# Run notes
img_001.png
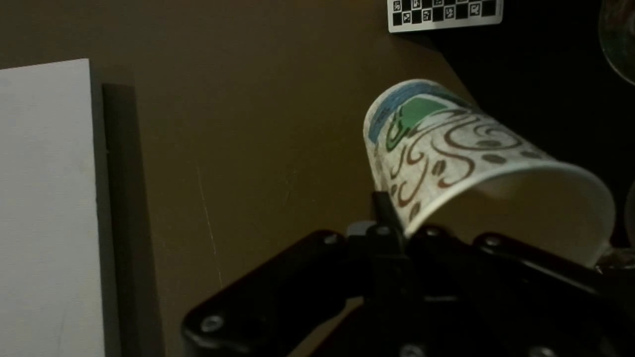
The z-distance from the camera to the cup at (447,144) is 13.9 cm.
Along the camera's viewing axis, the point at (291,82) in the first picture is 54.7 cm out.
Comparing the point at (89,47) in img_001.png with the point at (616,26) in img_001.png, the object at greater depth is the point at (89,47) in img_001.png.
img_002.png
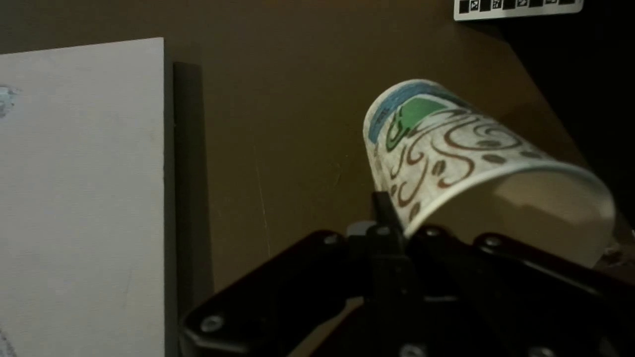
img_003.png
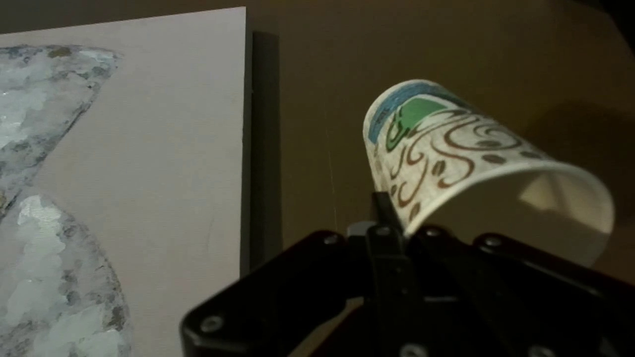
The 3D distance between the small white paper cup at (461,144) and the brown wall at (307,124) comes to 35.1 cm.
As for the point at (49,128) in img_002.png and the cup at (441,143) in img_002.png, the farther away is the point at (49,128) in img_002.png.
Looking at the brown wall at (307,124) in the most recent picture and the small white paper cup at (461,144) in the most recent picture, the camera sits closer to the small white paper cup.
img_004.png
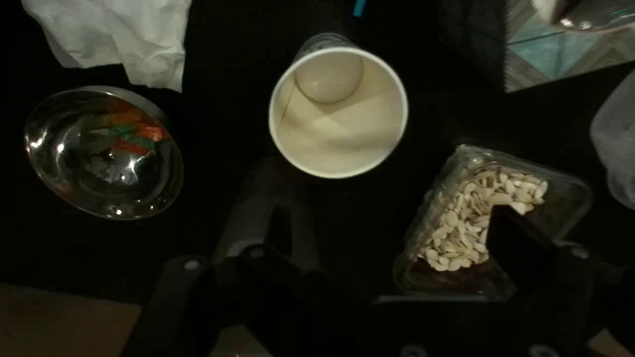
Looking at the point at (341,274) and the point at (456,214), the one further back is the point at (341,274).
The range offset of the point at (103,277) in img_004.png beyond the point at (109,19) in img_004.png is 17.8 cm.
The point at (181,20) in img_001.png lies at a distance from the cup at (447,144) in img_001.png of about 58.8 cm.
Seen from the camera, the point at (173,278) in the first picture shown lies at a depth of 37.4 cm.
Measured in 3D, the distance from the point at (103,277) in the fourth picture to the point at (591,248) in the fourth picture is 61.6 cm.
